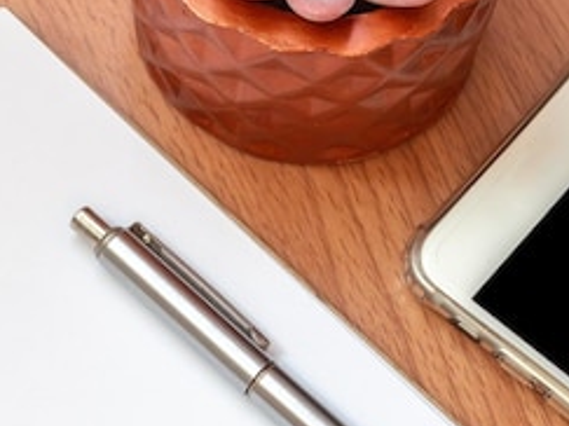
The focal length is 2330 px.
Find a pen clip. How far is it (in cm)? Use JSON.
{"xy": [202, 286], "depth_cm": 50.2}
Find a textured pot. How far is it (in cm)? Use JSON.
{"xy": [293, 55], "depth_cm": 46.1}
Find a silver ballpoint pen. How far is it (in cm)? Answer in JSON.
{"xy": [291, 396], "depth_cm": 48.9}
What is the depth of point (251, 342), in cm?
49.6
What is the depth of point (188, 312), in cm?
49.6
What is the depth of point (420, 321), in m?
0.51
